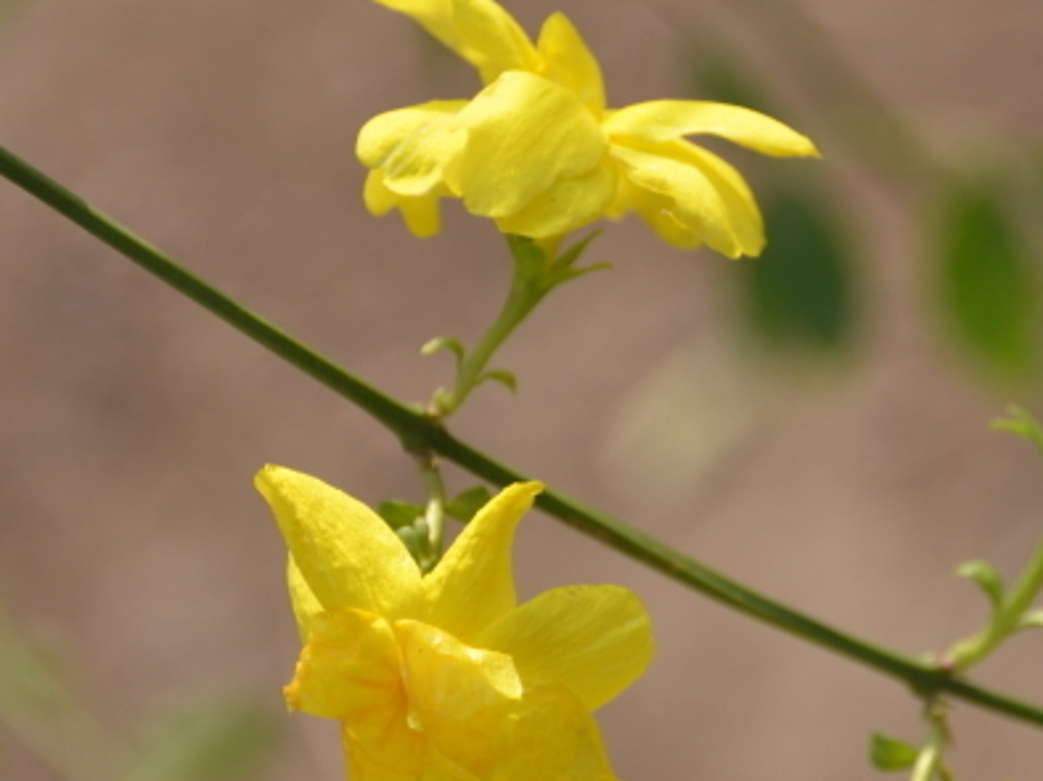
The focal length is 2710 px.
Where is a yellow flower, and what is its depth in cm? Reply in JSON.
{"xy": [549, 133], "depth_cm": 24.9}
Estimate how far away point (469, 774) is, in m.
0.249
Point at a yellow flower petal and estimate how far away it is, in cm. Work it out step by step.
Position in the image: (710, 125)
Endpoints: (607, 117), (819, 152)
Apparent size = sqrt((819 - 607)**2 + (152 - 117)**2) = 215 px
Physical size ~ 2.0 cm
Distance = focal length * physical size / apparent size = 2710 * 2.0 / 215 = 25.2 cm
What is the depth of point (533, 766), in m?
0.249
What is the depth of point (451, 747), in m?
0.247
